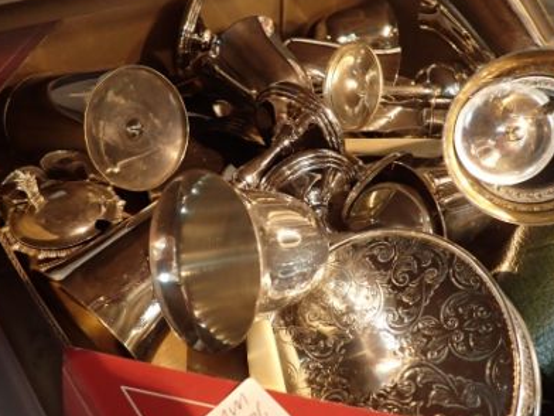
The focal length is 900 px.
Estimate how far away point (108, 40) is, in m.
0.711
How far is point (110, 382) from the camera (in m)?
0.488
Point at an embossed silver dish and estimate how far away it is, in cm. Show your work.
Pixel: (411, 337)
Edge pixels: (301, 300), (539, 382)
Size in pixels = sqrt((539 - 301)**2 + (382 - 300)**2) = 252 px
Actual size ~ 15.9 cm
Distance from the camera = focal length * actual size / size in pixels = 900 * 15.9 / 252 = 56.8 cm
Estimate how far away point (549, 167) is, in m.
0.592
